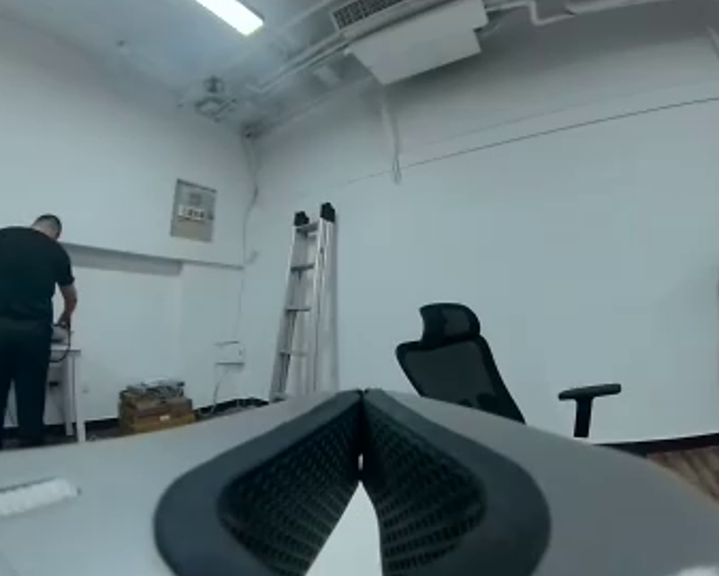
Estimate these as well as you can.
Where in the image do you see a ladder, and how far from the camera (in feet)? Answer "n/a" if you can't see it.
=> x=306, y=299, 9ft
